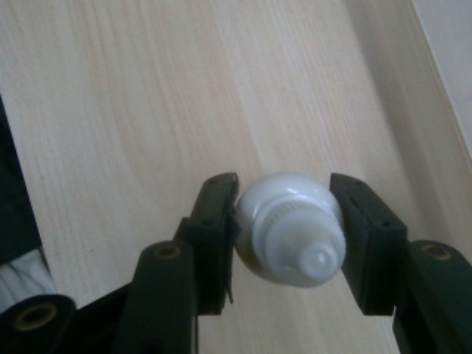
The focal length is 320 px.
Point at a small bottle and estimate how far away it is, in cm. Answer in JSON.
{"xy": [289, 245], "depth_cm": 7.3}
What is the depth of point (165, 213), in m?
0.152
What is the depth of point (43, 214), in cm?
14.9
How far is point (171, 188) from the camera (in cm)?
15.3
